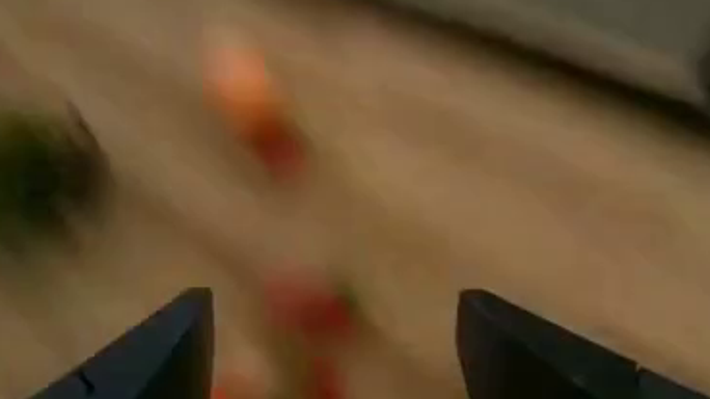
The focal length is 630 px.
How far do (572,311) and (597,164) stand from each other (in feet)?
0.335

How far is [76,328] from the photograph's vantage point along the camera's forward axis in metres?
0.422

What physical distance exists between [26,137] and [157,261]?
0.454ft

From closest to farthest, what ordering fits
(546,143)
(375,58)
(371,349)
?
(371,349)
(546,143)
(375,58)

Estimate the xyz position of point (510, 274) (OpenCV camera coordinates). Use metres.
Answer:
(0.096, 0.047, 0.400)

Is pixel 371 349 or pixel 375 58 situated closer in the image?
pixel 371 349

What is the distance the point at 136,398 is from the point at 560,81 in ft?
1.447

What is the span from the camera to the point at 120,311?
42.2cm

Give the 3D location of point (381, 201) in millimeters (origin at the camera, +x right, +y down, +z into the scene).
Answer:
(17, 1, 434)

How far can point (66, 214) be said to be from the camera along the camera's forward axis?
46.4 centimetres

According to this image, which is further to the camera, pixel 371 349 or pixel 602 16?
pixel 602 16

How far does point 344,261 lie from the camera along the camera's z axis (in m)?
0.418

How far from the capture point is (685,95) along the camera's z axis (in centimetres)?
44.0

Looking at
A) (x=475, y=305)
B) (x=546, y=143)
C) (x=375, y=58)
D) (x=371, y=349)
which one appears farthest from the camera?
(x=375, y=58)

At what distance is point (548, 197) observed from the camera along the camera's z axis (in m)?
0.420

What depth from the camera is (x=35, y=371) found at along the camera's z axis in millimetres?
414

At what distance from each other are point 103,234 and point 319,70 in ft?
0.681

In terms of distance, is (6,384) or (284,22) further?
(284,22)

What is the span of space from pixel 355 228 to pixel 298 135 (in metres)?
0.089

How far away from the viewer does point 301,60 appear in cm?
49.7

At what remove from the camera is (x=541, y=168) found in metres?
0.429

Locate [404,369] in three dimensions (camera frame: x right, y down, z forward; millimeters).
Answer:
(29, 103, 382)

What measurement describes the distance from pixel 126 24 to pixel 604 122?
40.0 centimetres
